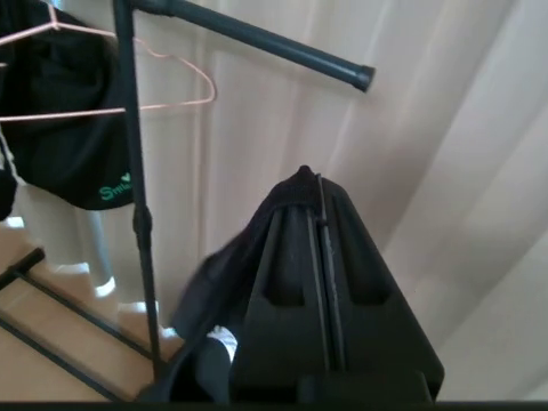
Checking pixel 456,373 against pixel 8,354, the one with less depth is pixel 456,373.
Relative to the camera, pixel 225,232 sits at a depth of 905 mm.
Comparing pixel 281,75 and pixel 112,298, the smaller distance from the camera belongs to pixel 281,75.
